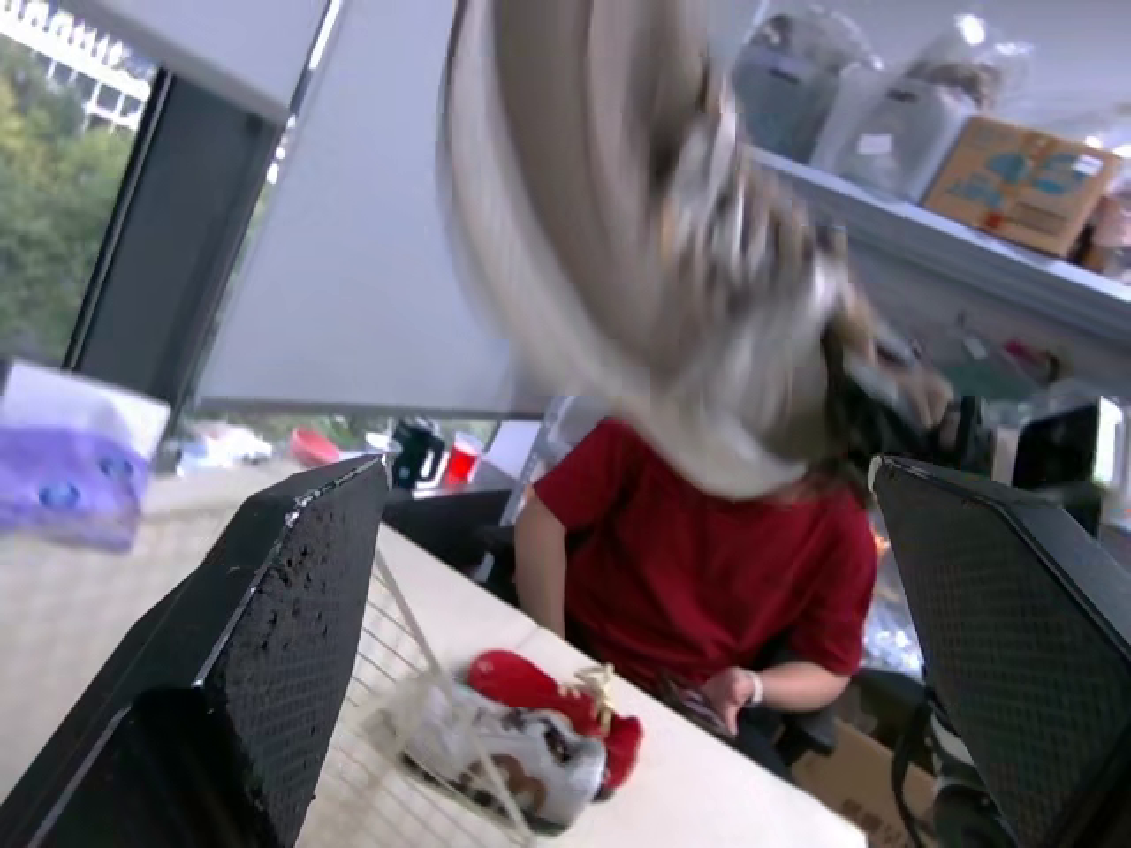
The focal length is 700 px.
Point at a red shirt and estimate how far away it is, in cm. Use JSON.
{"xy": [684, 578], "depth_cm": 96.3}
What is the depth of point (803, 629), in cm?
100.4
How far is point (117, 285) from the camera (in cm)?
86.3
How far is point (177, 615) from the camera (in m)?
0.06
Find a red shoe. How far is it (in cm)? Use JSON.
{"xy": [500, 675], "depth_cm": 55.8}
